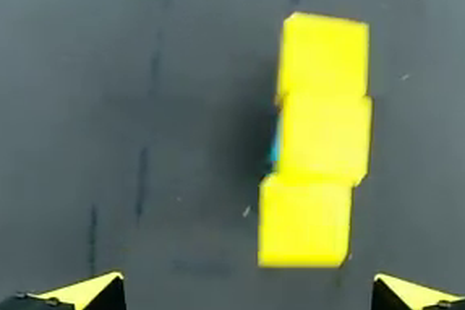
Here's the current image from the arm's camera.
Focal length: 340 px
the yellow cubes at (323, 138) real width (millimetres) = 34
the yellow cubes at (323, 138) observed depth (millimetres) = 117
